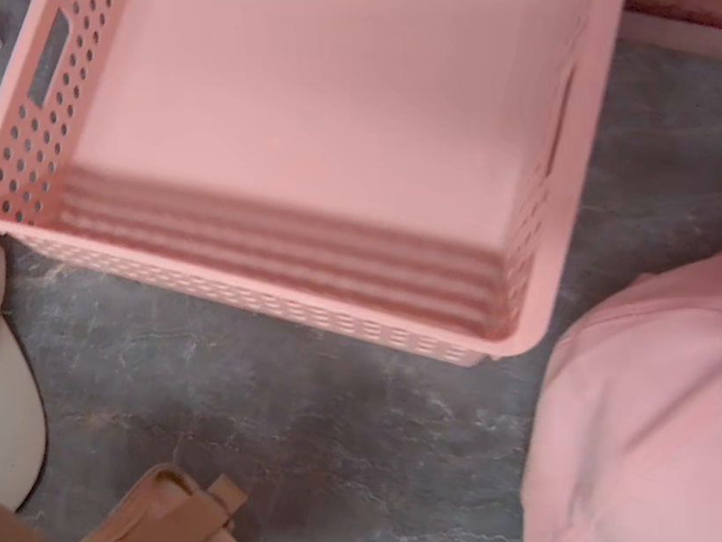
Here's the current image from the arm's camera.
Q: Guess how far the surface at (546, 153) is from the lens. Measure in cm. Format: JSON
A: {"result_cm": 36.9}
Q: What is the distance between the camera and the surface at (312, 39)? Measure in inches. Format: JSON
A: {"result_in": 17.6}
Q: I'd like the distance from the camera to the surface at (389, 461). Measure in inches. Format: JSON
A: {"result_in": 14.3}
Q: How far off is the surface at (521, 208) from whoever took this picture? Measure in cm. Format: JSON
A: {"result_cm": 39.0}
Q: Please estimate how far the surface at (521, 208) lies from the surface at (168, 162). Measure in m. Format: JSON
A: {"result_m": 0.232}
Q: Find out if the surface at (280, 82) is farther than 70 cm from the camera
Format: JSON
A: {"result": false}
